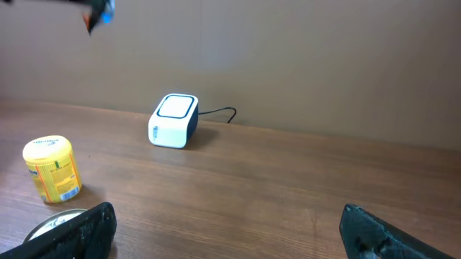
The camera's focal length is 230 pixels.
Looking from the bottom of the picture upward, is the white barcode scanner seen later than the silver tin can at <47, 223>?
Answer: yes
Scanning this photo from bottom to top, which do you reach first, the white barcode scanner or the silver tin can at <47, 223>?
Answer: the silver tin can
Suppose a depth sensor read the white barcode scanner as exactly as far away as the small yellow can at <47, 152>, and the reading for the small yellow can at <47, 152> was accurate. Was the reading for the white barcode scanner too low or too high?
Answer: too low
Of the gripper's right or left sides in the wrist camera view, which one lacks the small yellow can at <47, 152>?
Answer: right
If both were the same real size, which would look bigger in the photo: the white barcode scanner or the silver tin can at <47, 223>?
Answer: the silver tin can
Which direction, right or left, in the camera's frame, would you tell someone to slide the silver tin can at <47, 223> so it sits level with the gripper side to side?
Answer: right
